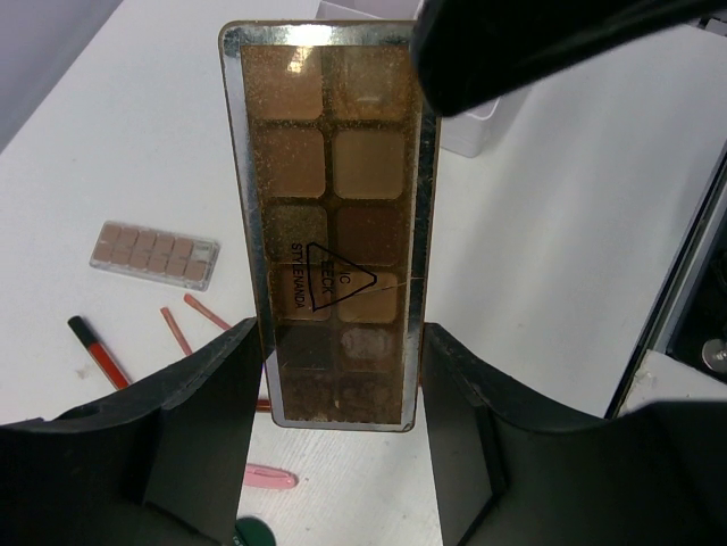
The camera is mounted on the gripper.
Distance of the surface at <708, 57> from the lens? 44.9 centimetres.
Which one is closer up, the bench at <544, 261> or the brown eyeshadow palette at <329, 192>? The brown eyeshadow palette.
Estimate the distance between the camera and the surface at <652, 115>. 43.9 centimetres.
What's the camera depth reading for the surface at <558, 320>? 39.7 centimetres.
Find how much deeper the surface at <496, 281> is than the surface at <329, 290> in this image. 28.2 centimetres.
